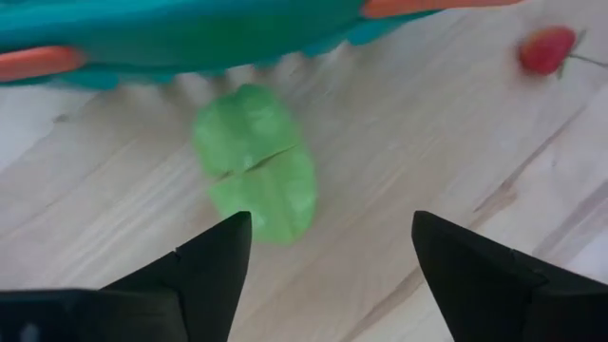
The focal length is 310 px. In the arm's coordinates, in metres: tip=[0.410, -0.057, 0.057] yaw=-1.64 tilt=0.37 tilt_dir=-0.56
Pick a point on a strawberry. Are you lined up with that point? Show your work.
Strawberry: at (545, 48)
Spot straight below the gripper: (304, 205)
Error right in the picture ≈ 0.137 m
Error up in the picture ≈ 0.089 m
Picture right, in the arm's axes = (cos(yaw), sin(yaw)) = (cos(-1.64), sin(-1.64)) = (-0.069, -0.998)
Picture up, in the arm's axes = (-sin(yaw), cos(yaw)) = (0.998, -0.069)
Move = error right * picture right + error up * picture up = 0.137 * (-0.069, -0.998) + 0.089 * (0.998, -0.069) = (0.079, -0.143) m
Target = tip + move = (0.410, -0.057) + (0.079, -0.143) = (0.489, -0.200) m
Distance to move = sqrt(0.079^2 + (-0.143)^2) = 0.163 m
Lined up (within 0.02 m)? 0.163 >= 0.02, so no
